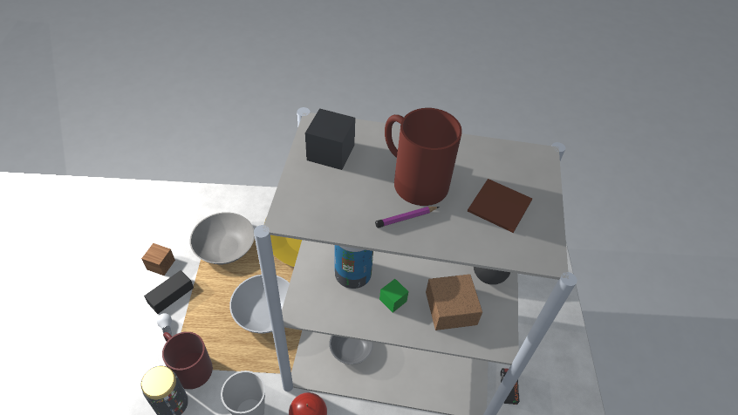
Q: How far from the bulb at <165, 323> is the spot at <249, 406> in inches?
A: Approx. 10.3 inches.
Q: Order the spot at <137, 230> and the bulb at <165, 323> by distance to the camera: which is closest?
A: The bulb at <165, 323>.
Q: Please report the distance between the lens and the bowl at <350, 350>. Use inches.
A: Approx. 47.7 inches.
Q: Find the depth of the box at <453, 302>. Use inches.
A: Approx. 37.4 inches.
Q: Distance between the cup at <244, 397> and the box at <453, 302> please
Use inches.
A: Approx. 19.0 inches.
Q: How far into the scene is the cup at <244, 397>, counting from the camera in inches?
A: Approx. 44.6 inches.
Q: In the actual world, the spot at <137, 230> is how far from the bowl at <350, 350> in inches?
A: Approx. 24.1 inches.
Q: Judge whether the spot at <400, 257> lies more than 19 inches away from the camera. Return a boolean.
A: True
